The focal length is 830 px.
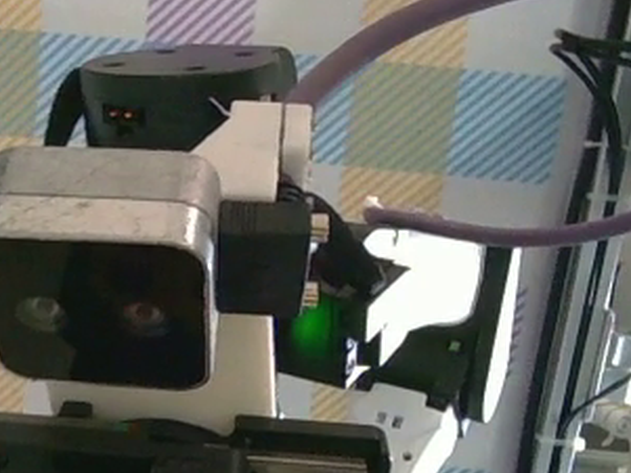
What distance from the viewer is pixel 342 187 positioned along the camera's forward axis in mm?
727

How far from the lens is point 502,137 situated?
739 mm

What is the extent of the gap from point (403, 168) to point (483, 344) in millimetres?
250

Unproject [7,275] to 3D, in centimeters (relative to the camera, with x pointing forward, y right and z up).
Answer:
(13.4, -5.2, -0.6)

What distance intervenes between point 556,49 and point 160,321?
1.689ft

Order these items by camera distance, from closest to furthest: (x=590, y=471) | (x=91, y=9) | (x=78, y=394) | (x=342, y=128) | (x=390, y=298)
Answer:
1. (x=78, y=394)
2. (x=390, y=298)
3. (x=91, y=9)
4. (x=342, y=128)
5. (x=590, y=471)

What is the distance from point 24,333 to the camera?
5.63 inches

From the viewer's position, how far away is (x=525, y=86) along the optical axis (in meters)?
0.736

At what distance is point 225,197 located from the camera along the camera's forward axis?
0.145 m

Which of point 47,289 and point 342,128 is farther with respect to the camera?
point 342,128

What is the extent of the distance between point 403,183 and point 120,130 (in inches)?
20.94

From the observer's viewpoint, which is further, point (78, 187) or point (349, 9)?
point (349, 9)

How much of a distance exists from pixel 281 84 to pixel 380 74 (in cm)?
49.1

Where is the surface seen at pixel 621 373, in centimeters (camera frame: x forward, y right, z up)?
(74.9, 25.7, -11.9)

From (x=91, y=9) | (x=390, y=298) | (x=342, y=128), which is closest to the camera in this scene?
(x=390, y=298)

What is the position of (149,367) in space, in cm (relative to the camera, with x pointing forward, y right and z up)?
(14.9, -3.0, -2.4)

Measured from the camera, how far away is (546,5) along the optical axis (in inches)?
28.70

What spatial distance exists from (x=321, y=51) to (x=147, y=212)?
0.596m

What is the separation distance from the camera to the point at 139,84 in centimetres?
21.8

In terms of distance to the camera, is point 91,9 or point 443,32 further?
point 443,32

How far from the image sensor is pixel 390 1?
0.711m

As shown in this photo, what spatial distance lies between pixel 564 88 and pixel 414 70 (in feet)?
0.411

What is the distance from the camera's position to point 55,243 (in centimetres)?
13.0
